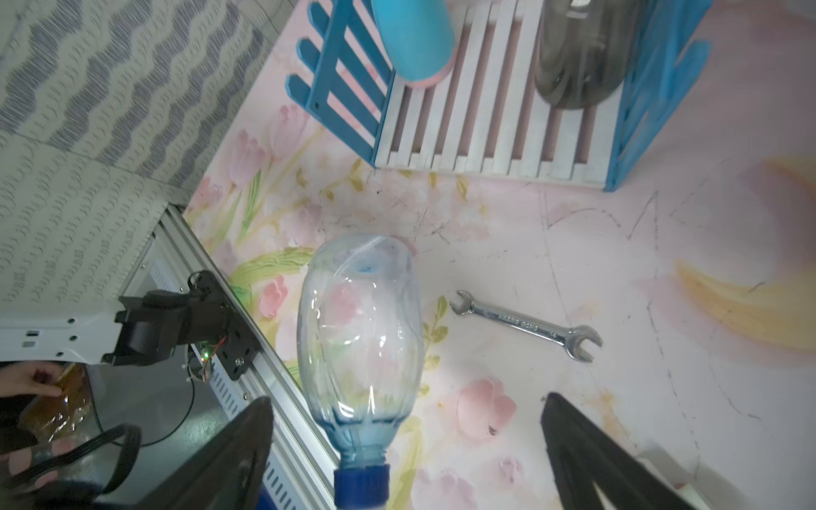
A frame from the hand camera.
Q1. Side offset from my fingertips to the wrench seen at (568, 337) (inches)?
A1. right: 6.5 in

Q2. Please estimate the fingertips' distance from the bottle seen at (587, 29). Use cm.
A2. around 28.4 cm

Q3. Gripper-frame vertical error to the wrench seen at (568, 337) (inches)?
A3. down: 4.6 in

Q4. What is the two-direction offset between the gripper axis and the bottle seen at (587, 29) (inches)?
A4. right: 5.5 in and up: 5.2 in

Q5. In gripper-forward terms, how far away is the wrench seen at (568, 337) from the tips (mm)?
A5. around 161 mm

